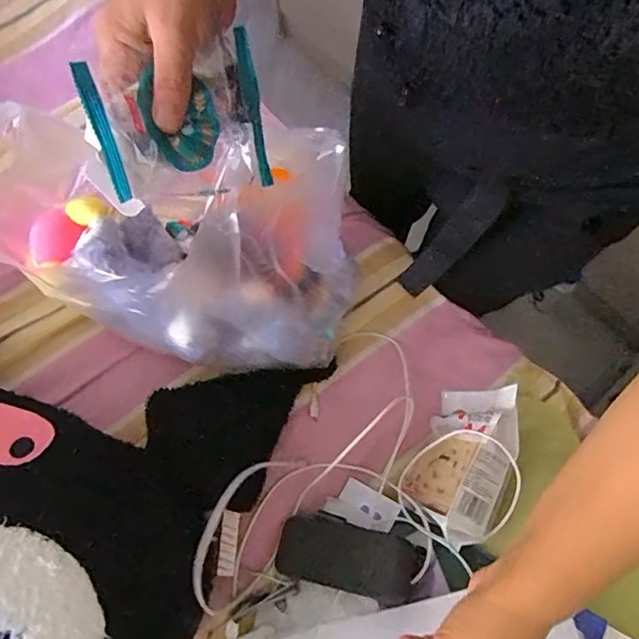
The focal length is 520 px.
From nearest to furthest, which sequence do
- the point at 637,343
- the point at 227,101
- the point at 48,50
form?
the point at 227,101, the point at 48,50, the point at 637,343

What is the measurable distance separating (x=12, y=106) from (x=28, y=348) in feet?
1.191

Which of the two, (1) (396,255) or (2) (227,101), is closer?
(2) (227,101)

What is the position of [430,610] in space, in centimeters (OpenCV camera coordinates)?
(10.8, 28.2, 50.7)

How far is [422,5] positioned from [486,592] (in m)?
0.342

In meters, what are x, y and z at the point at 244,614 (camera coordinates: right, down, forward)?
(-0.083, 0.328, 0.581)

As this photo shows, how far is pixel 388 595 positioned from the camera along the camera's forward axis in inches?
21.24

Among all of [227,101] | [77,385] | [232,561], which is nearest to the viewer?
[227,101]

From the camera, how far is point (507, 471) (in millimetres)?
551

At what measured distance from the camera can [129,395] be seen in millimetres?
658

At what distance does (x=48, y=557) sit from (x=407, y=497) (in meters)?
0.353

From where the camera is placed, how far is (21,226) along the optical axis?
540 millimetres

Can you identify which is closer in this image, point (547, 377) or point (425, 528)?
point (425, 528)

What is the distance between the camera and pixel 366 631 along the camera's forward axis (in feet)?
1.721

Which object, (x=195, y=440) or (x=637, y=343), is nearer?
(x=195, y=440)

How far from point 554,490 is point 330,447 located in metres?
0.339

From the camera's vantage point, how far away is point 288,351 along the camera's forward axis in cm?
59.7

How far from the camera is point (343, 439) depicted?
658mm

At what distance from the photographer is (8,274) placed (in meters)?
0.694

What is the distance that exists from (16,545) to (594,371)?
113.7 cm

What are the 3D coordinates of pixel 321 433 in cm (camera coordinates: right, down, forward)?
(0.2, 14.2, 65.2)

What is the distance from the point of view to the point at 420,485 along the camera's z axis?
1.979ft

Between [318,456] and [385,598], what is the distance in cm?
17.4
